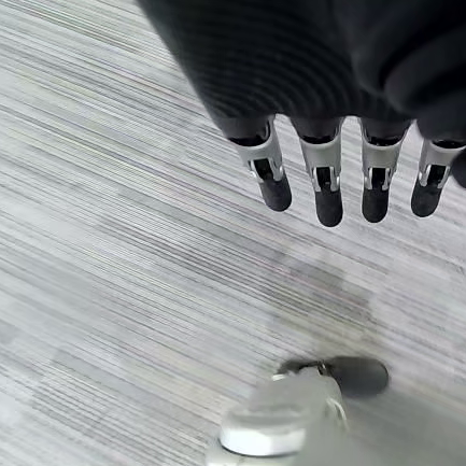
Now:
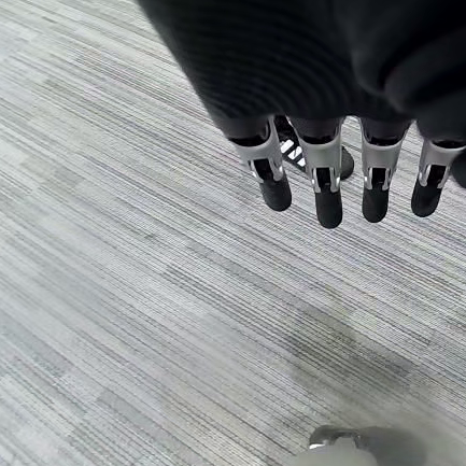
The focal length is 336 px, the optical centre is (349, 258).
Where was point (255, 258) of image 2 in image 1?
[198, 201]
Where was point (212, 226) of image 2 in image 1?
[143, 169]
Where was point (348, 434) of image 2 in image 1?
[312, 364]
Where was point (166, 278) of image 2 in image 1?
[101, 230]
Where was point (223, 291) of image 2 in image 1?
[167, 239]
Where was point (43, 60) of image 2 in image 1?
out of view
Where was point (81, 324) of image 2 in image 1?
[18, 288]
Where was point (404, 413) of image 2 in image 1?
[366, 340]
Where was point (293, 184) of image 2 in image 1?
hidden
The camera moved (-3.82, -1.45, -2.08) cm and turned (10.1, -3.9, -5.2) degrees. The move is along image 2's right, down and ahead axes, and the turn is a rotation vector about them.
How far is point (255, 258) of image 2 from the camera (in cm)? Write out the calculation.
Same point in image 1: (198, 201)
Lens distortion: small
Without the rotation = (198, 201) rotated by (-10.1, 3.9, 5.2) degrees = (230, 250)
Shift in x = 230 - 255 = -25 px
Pixels from centre = 230 - 349 = -119 px
Depth = (focal length * move right - pixels from centre * move ahead) / shift = (336 * (-3.82) - (-119) * (-2.08)) / (-25) = (-1283.52 - 247.52) / (-25) = -1531.04 / (-25) = 61.2 cm
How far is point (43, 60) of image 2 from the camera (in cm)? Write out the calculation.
Same point in image 1: out of view, so can't triangulate
Estimated depth ≈ 78.1 cm
